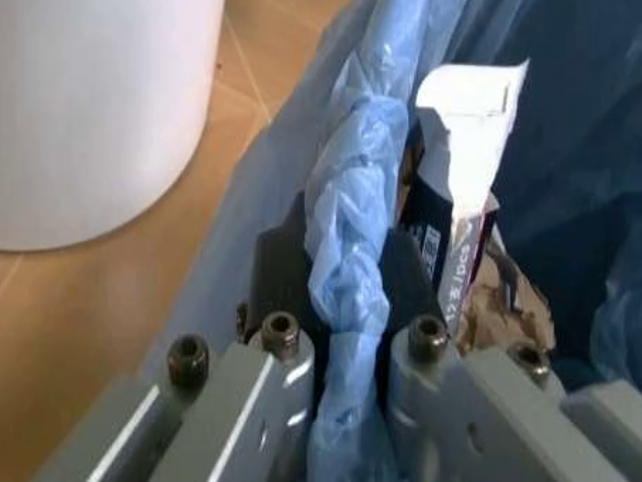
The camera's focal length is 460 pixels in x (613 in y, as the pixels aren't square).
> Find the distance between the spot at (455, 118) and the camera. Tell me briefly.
Close to 16.0cm.
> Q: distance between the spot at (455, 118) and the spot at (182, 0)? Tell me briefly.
Roughly 23.6cm in a straight line.
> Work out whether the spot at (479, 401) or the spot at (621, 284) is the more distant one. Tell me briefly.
Farther: the spot at (621, 284)
